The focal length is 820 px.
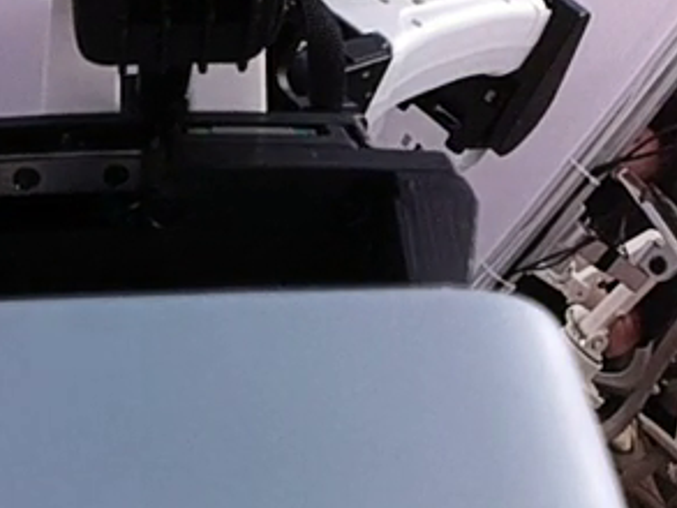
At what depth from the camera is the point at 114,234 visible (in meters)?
0.172

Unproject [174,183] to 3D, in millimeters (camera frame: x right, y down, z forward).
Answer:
(-34, -15, 167)

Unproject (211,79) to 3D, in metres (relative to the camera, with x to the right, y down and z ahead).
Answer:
(-0.027, -0.038, 0.174)

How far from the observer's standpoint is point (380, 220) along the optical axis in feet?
0.573

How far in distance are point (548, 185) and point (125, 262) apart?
29.70 inches

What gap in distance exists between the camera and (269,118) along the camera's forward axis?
0.184 metres

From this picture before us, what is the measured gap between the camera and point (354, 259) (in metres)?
0.181

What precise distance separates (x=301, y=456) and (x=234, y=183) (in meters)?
0.121

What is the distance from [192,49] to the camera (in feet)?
0.465

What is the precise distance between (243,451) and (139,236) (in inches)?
4.97

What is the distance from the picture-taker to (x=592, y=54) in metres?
0.811

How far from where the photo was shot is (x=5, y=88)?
70.8cm

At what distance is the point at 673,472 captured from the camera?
318.7cm

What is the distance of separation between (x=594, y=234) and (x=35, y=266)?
827mm

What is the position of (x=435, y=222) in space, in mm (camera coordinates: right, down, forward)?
(20, -7, 172)

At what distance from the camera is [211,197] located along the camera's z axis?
0.170 m

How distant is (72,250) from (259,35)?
2.59 inches

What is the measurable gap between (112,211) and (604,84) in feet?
2.484
